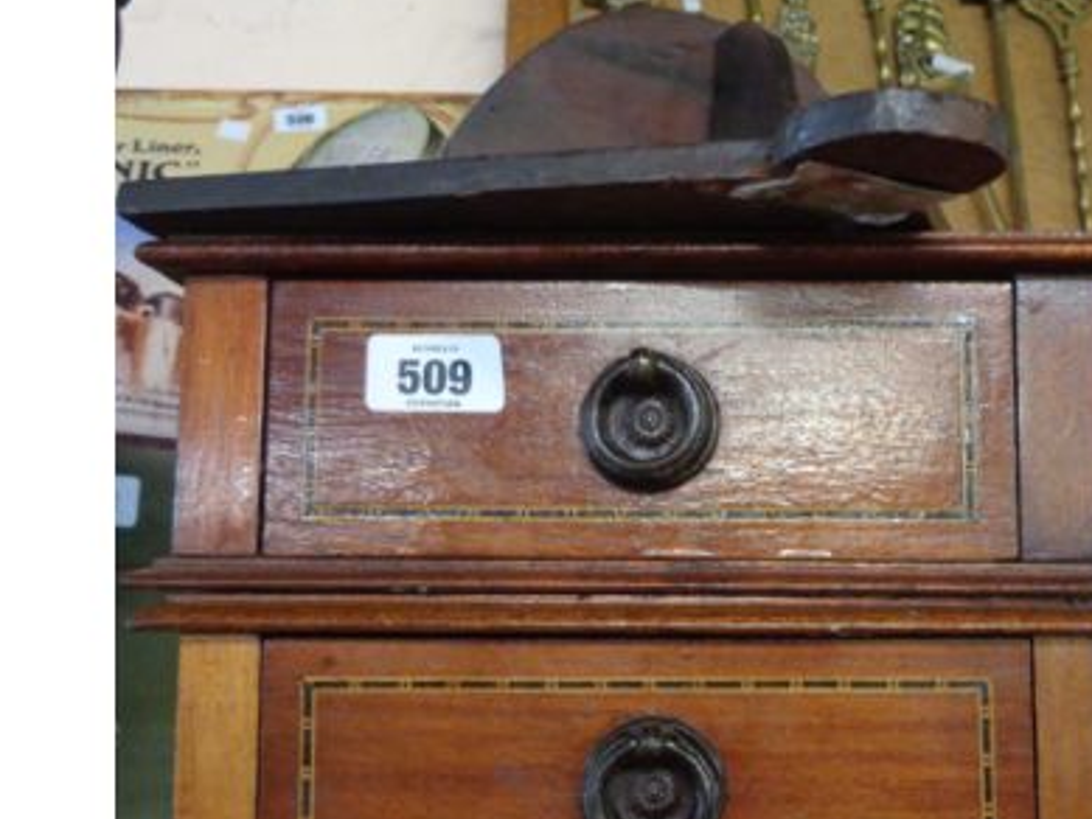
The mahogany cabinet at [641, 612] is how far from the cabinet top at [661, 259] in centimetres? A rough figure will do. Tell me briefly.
Roughly 10 cm.
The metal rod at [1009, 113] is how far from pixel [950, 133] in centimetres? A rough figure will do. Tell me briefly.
Roughly 37 cm.
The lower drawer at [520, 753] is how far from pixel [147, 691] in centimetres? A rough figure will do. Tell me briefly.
Roughly 32 cm.
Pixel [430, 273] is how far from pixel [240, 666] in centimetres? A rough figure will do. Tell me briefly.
Roughly 12 cm.
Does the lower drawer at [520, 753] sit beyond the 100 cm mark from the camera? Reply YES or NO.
NO
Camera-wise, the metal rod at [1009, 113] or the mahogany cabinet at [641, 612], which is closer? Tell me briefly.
The mahogany cabinet is closest.
